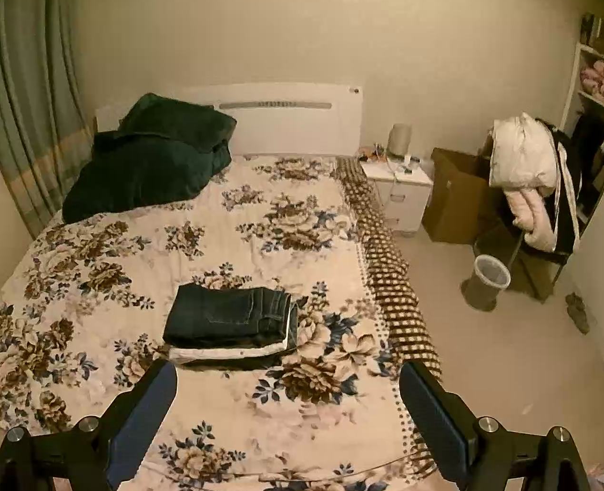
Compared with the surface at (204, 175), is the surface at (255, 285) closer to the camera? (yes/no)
Yes.

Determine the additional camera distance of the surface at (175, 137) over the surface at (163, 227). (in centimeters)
24 centimeters.

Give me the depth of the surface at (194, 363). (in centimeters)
75 centimeters.

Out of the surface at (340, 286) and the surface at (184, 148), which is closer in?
The surface at (340, 286).

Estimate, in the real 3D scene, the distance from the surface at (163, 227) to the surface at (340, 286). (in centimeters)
85 centimeters.

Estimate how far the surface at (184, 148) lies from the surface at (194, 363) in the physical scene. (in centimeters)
120 centimeters.

